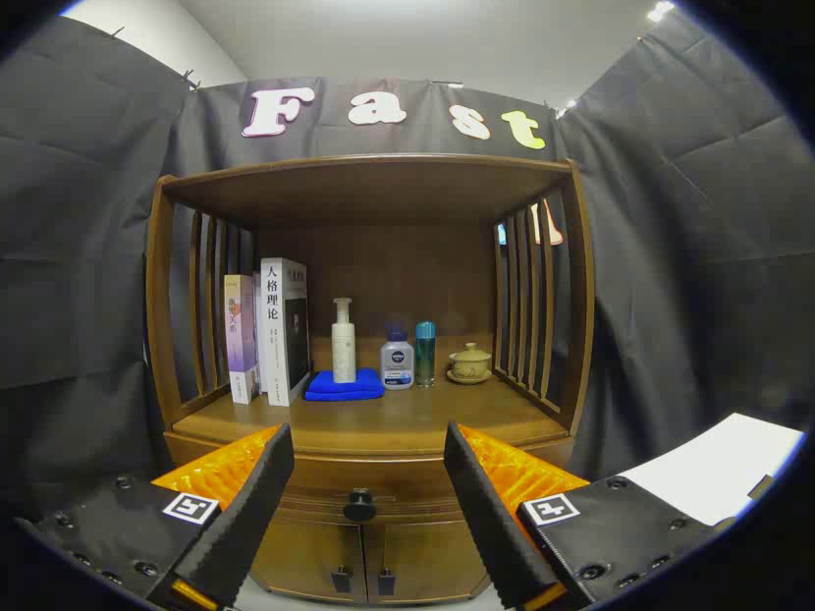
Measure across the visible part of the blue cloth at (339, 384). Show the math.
True size ~ 12.0 cm
Opposite edges: (309, 387), (380, 382)
Apparent size = sqrt((380 - 309)**2 + (387 - 382)**2) = 71 px
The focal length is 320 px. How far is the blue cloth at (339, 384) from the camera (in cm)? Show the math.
Distance from the camera = focal length * true size / apparent size = 320 * 12.0 / 71 = 54.1 cm
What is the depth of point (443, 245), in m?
0.67
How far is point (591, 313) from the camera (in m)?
0.32
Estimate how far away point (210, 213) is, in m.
0.47
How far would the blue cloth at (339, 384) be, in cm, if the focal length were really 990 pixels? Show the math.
Distance from the camera = focal length * true size / apparent size = 990 * 12.0 / 71 = 167.3 cm
